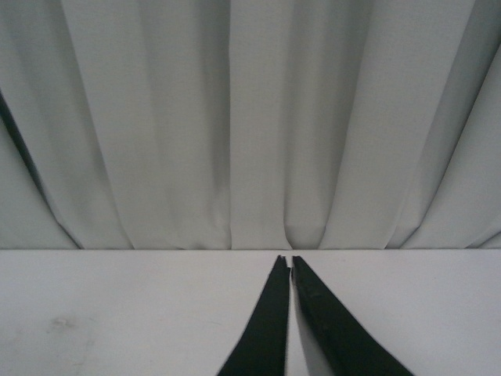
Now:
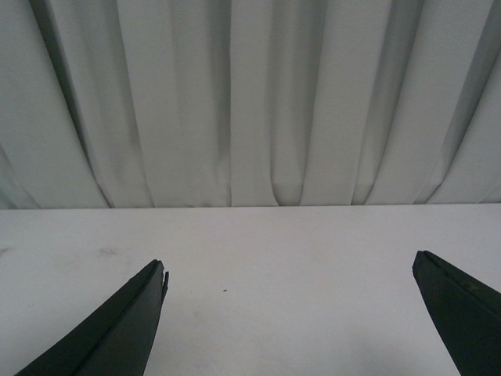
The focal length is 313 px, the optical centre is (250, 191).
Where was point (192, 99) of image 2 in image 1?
[177, 118]
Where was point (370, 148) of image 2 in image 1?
[420, 182]
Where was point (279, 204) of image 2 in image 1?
[292, 248]
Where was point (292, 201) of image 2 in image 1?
[309, 245]
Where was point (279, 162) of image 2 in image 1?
[295, 199]
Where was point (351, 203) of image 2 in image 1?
[386, 247]
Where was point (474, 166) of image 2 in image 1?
out of view
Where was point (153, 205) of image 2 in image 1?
[131, 247]
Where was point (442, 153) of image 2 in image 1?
out of view
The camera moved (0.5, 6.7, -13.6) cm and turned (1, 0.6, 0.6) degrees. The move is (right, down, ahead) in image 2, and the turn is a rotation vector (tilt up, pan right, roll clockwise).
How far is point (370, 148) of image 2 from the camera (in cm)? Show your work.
Same point in image 1: (420, 182)
Lens distortion: small
Without the rotation = (420, 182) rotated by (-1, -0.6, -0.6) degrees = (416, 186)
Disparity in x = 416 - 370 = 46 px
Pixels from centre = 416 - 250 = 166 px
Depth = (focal length * move right - pixels from centre * move ahead) / disparity = (313 * 0.5 - 166 * (-13.6)) / 46 = (156.5 - (-2257.6)) / 46 = 2414.1 / 46 = 52.5 cm
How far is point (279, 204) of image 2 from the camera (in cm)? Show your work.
Same point in image 1: (292, 248)
Lens distortion: small
Without the rotation = (292, 248) rotated by (-1, -0.6, -0.6) degrees = (289, 253)
Disparity in y = 253 - 204 = 49 px
Pixels from centre = 253 - 191 = 62 px
Depth = (focal length * move down - pixels from centre * move ahead) / disparity = (313 * 6.7 - 62 * (-13.6)) / 49 = (2097.1 - (-843.2)) / 49 = 2940.3 / 49 = 60.0 cm
